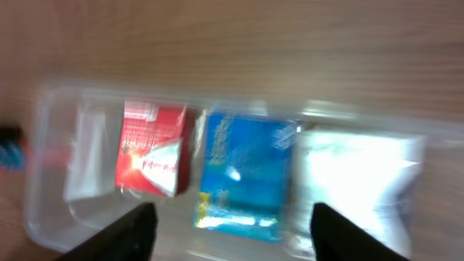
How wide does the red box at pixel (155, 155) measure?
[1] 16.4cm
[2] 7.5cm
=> [2] 7.5cm
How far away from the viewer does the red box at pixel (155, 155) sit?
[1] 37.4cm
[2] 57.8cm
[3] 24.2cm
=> [3] 24.2cm
